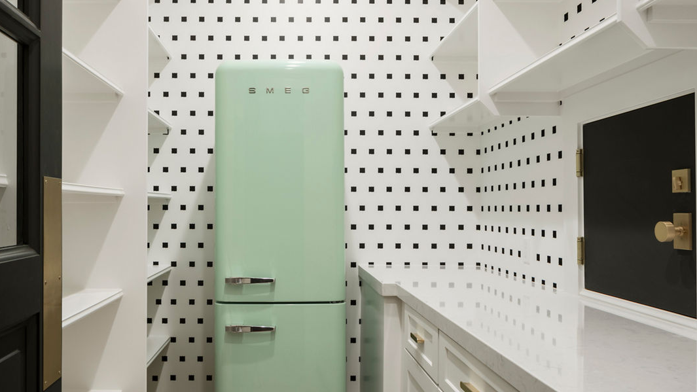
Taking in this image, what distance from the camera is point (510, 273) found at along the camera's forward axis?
231 centimetres

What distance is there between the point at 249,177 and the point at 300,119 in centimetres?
33

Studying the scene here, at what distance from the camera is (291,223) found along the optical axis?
2064mm

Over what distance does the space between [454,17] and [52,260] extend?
236cm

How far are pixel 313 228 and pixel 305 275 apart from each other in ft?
0.67

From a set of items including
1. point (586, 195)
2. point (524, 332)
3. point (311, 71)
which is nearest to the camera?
point (524, 332)

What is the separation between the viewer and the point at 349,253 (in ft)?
8.64

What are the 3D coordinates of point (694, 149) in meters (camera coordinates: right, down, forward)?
(0.86, -0.12, 1.22)

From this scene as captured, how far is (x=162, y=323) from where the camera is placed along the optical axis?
2.56 metres

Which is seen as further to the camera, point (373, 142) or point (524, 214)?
point (373, 142)

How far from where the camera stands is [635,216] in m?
1.46

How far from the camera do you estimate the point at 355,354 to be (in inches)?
104

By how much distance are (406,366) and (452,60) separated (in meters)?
1.67

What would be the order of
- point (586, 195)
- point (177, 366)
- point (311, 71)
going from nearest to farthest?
point (586, 195)
point (311, 71)
point (177, 366)

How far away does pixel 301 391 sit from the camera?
6.74 ft

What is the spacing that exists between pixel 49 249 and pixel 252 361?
3.96 ft

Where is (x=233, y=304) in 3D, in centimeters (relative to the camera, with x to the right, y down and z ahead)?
(-49, 46, 206)

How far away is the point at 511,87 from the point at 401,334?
1.00 metres

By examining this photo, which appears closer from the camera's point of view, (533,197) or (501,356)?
(501,356)

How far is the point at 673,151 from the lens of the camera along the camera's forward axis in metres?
1.30

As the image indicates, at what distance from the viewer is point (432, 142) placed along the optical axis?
2687 millimetres

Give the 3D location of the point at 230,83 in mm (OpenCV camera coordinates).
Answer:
(-503, -481, 2052)

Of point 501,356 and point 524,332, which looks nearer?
point 501,356
